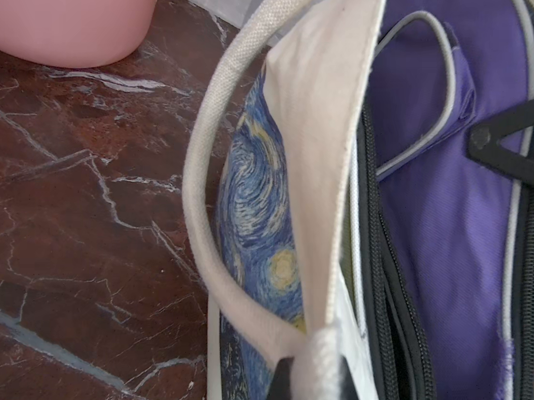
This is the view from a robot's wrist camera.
| remaining stroke from fingertips to the purple fabric paddle case at column 442, row 229 | 82 millimeters |
| the purple fabric paddle case at column 442, row 229 lateral offset from the gripper axis | Right: 70 millimeters |
